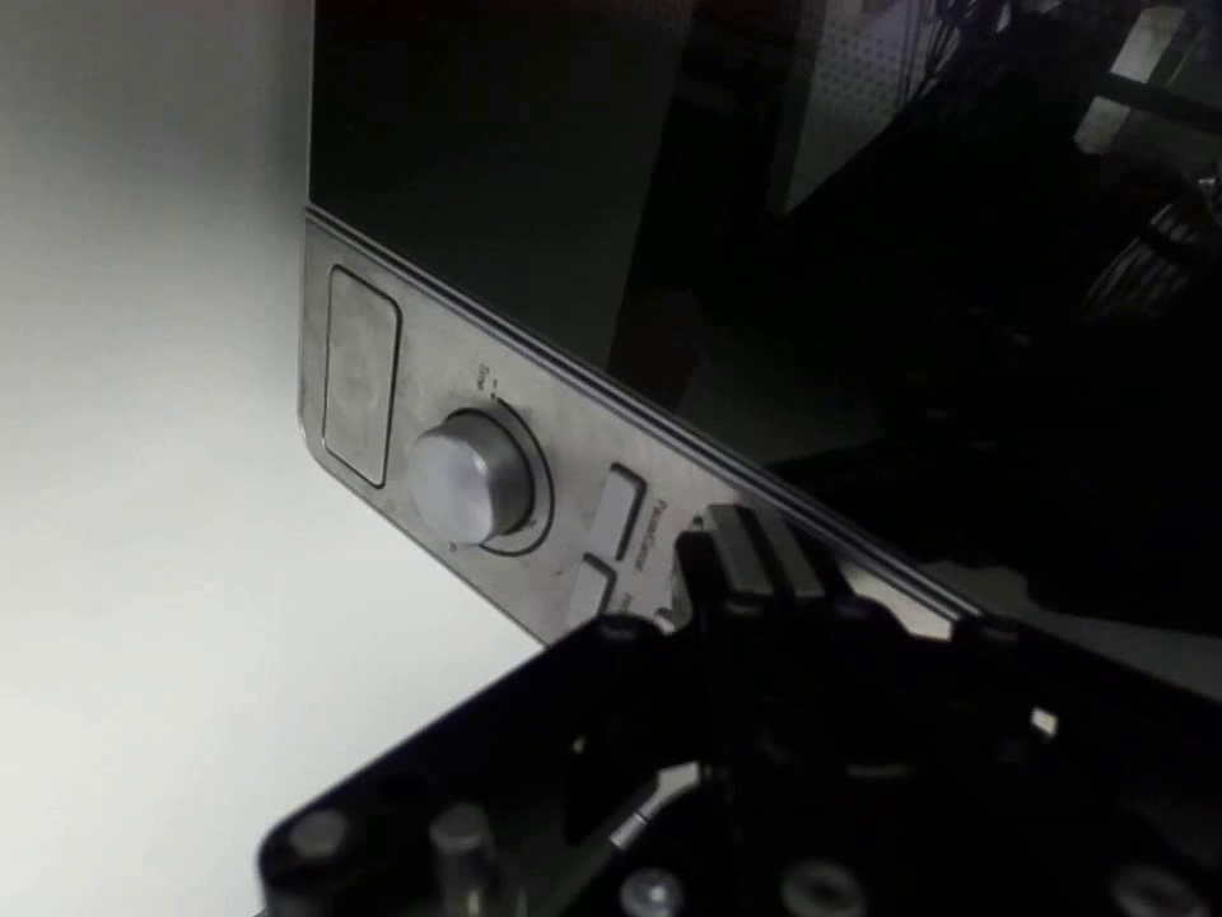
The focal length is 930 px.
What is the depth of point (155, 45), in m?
0.202
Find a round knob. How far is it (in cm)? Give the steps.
Position in the image: (471, 479)
Edges: (439, 424), (510, 534)
Apparent span = √((510 - 439)² + (534 - 424)²) = 131 px
Actual span ≈ 3.1 cm
Depth = focal length × actual span / apparent span = 930 × 3.1 / 131 = 22.0 cm
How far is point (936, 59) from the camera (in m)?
0.132
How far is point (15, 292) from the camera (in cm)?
20.6
